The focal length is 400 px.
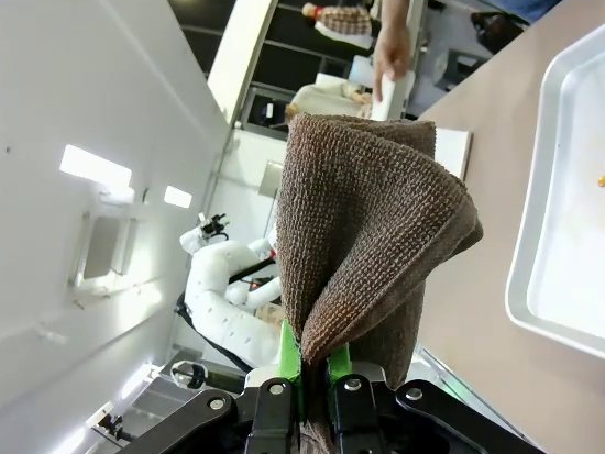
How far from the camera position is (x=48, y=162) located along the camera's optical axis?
2.093 m

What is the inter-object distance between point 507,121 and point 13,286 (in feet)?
8.380

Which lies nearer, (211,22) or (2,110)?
(2,110)

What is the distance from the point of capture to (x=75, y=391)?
2977mm

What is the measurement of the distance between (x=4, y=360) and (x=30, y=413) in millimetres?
654

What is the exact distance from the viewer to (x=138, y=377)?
15.219ft

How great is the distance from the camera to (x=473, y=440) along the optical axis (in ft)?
0.258

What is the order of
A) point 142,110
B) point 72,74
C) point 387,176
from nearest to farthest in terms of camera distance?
point 387,176, point 72,74, point 142,110

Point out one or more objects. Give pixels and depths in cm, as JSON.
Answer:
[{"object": "folded brown cloth", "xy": [366, 214], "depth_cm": 12.3}]

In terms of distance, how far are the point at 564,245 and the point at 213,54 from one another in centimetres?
605.8

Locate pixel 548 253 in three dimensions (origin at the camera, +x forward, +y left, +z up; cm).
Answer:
(42.4, -29.7, -3.3)

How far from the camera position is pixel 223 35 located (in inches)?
219.74

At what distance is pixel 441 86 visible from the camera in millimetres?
2767

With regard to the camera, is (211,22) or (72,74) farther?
(211,22)

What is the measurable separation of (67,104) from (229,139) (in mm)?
4016

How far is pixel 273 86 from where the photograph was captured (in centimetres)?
608.4

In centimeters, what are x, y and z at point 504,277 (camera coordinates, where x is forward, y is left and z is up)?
(52.0, -28.6, -7.2)

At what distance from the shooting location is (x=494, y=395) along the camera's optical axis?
45.3 centimetres
